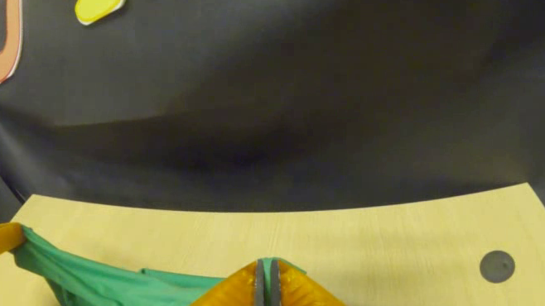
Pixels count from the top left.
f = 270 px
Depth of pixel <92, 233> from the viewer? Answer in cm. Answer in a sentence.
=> From where the picture was taken, pixel <92, 233> is about 36.2 cm away.
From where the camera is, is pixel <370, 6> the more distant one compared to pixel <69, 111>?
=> Nope
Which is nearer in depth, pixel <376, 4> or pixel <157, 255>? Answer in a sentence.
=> In the comparison between pixel <376, 4> and pixel <157, 255>, the closer to the camera is pixel <376, 4>.
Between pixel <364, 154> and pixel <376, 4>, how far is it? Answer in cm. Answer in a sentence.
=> Pixel <376, 4> and pixel <364, 154> sit about 20.0 cm from each other.
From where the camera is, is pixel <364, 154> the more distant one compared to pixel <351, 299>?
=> Yep
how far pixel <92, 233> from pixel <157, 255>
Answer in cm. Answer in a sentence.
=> From pixel <92, 233> to pixel <157, 255> it is 15.8 cm.
